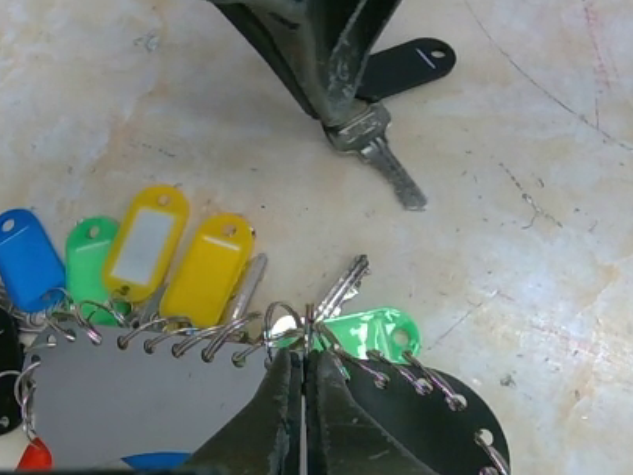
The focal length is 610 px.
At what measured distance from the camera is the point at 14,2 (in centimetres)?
29.3

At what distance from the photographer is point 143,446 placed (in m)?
0.17

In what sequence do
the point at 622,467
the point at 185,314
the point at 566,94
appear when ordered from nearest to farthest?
the point at 622,467 → the point at 185,314 → the point at 566,94

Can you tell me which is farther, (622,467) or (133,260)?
(133,260)

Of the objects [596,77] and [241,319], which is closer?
[241,319]

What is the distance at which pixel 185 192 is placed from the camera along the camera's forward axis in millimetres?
238

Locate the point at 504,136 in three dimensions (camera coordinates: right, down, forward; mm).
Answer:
(70, -37, 233)

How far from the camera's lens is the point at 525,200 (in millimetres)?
221

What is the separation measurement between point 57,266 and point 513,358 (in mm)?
166

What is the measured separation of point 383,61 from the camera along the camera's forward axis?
0.809 feet

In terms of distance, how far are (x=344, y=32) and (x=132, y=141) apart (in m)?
0.11

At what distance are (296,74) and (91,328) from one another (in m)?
0.10

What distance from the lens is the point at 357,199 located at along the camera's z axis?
0.749 ft

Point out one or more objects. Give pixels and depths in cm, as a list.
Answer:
- black tag (408, 66): 24.5 cm
- keys (205, 269): 21.6 cm

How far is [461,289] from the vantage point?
0.21m

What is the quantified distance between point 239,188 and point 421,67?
0.278 ft

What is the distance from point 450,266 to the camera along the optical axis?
213mm

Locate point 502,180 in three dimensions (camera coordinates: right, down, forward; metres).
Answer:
(0.067, -0.020, 0.225)
